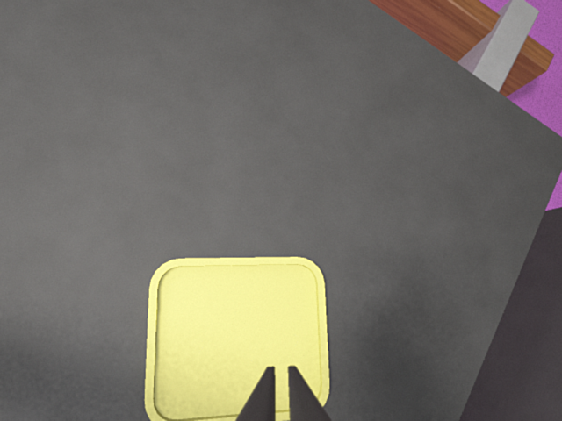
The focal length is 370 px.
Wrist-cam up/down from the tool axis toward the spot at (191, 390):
down
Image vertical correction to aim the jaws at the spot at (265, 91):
up
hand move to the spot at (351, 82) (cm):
9.9 to the right / 12.6 up / 40.9 forward
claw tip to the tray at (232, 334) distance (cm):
28.8
